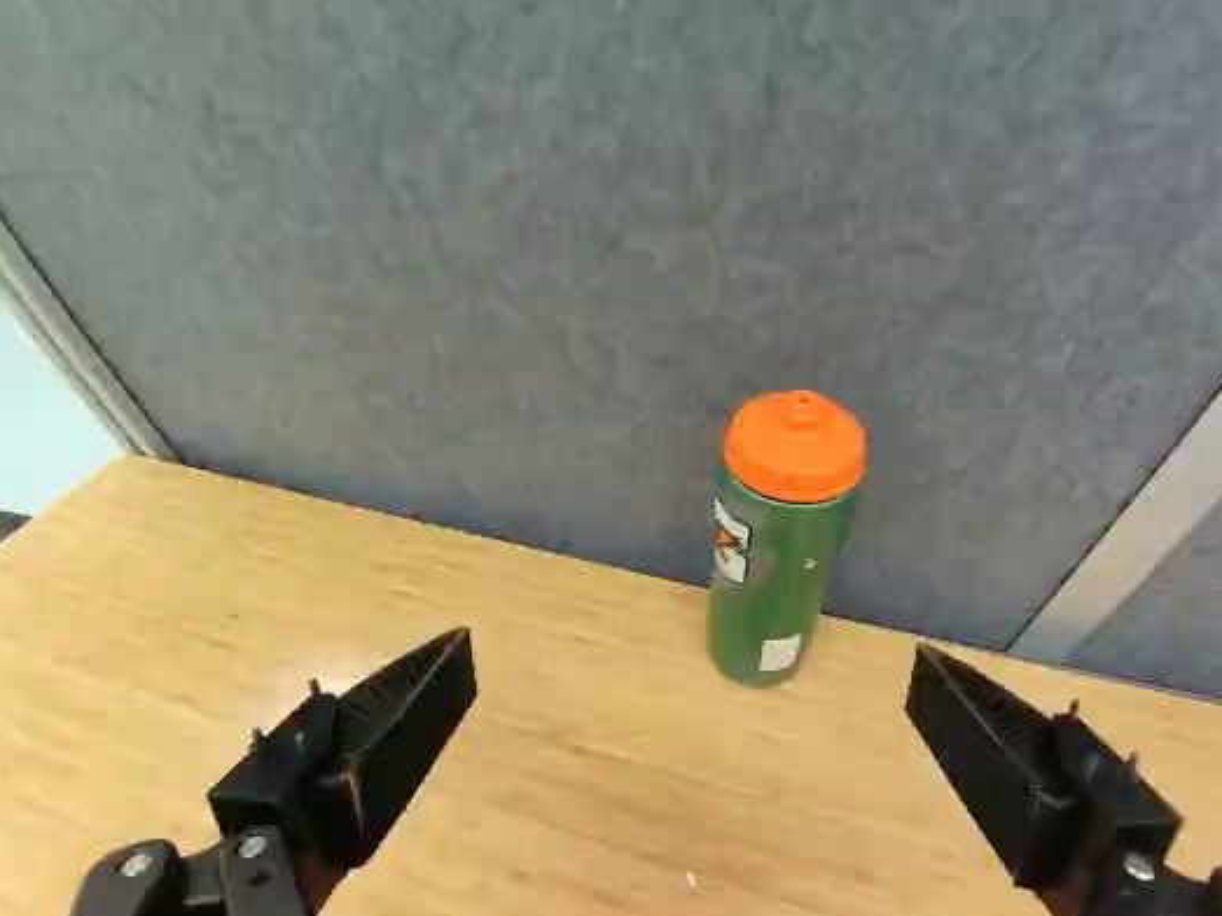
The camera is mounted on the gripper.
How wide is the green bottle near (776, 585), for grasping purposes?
roughly 67 mm
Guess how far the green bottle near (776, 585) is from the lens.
Looks like 311 mm.
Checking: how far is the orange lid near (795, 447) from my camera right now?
Roughly 263 mm from the viewpoint.
